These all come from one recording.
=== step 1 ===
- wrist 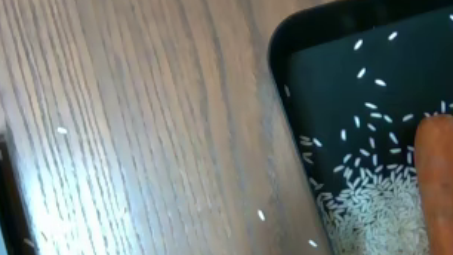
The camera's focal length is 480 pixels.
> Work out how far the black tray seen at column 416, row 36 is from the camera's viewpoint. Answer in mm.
~284 mm
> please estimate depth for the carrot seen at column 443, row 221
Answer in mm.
~246 mm
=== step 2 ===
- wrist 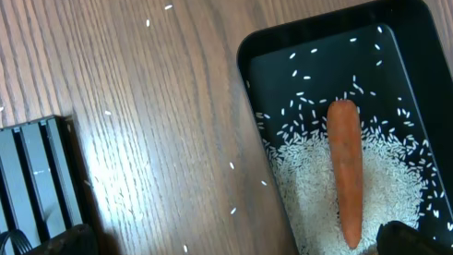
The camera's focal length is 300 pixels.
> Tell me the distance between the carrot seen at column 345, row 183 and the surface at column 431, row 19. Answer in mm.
~165 mm
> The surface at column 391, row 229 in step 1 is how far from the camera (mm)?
~268 mm
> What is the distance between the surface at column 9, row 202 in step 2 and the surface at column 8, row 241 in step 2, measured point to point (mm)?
~30 mm
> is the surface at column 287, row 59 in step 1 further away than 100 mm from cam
Yes
